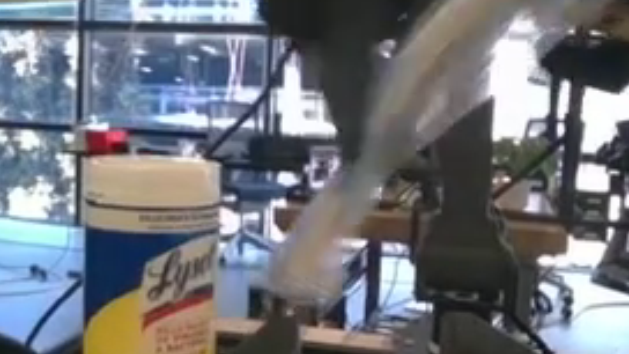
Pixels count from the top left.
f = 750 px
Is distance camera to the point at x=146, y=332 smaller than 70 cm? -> yes
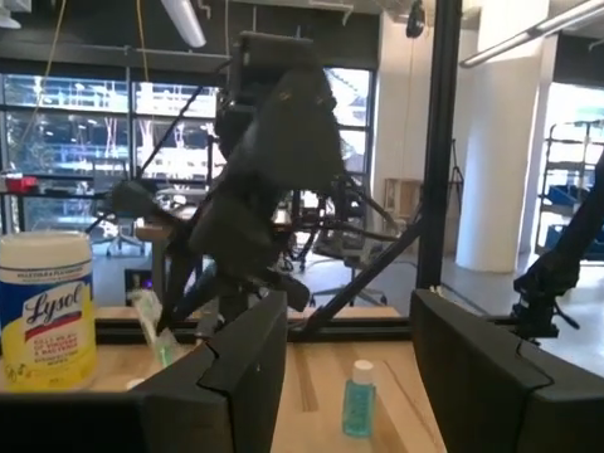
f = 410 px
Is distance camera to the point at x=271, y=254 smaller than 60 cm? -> yes
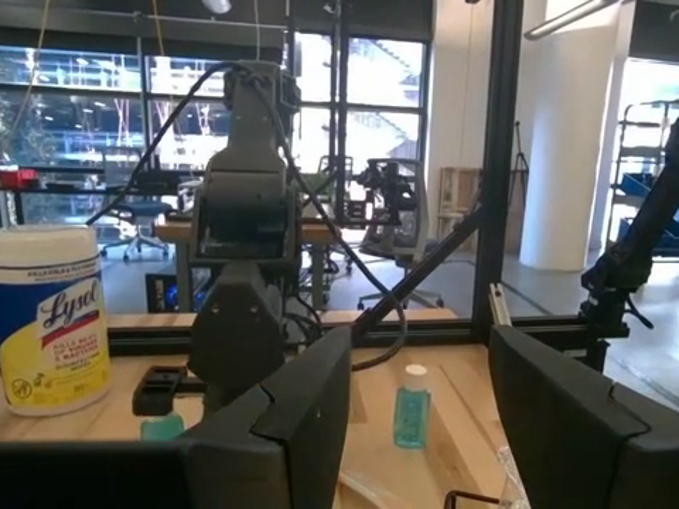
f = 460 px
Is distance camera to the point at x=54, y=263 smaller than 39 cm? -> no
